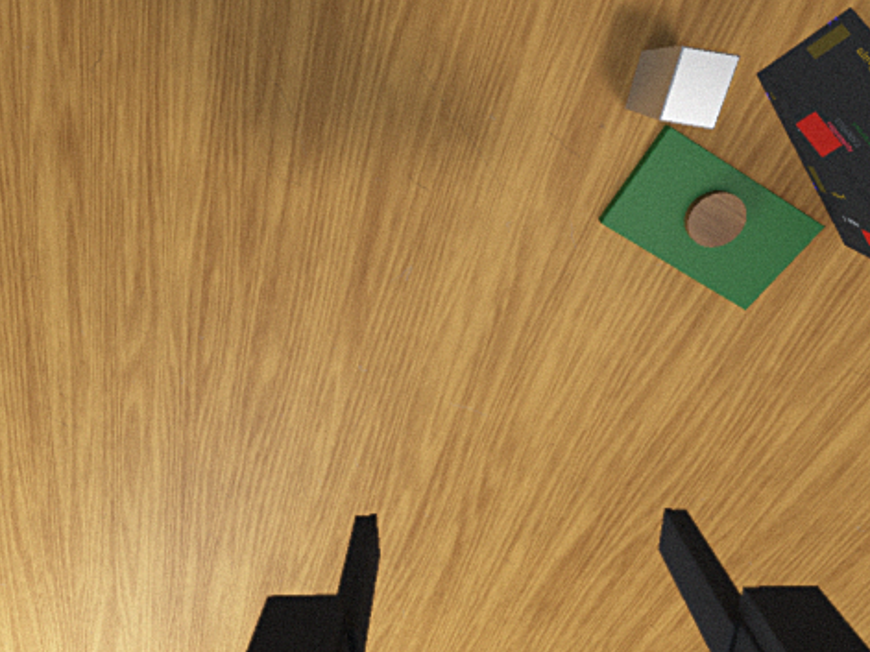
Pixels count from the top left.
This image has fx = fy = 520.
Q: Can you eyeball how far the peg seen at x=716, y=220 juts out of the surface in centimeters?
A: around 0.7 centimetres
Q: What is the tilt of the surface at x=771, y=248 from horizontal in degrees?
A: around 0°
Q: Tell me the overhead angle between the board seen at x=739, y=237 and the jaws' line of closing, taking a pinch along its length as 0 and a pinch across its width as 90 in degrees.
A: around 30°
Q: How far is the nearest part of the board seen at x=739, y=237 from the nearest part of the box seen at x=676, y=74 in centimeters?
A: around 0.4 centimetres
